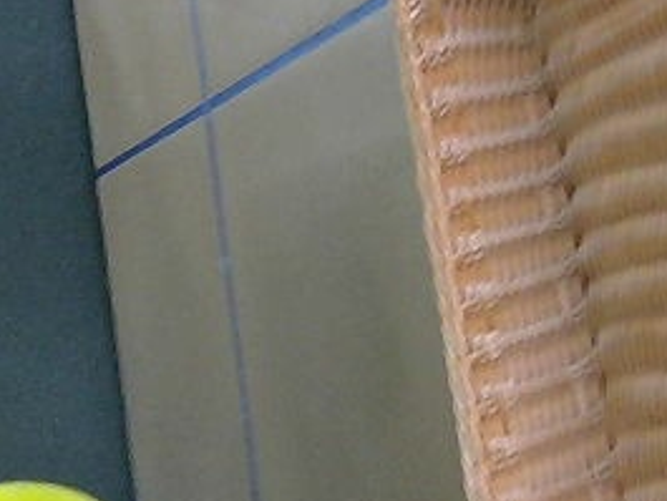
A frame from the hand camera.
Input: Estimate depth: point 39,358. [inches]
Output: Point 39,358 appears at a camera distance of 52.5 in.
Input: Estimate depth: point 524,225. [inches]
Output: Point 524,225 appears at a camera distance of 21.3 in.
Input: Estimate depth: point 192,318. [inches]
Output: Point 192,318 appears at a camera distance of 43.6 in.
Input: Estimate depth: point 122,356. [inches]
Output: Point 122,356 appears at a camera distance of 53.5 in.
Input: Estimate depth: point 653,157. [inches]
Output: Point 653,157 appears at a camera distance of 19.3 in.
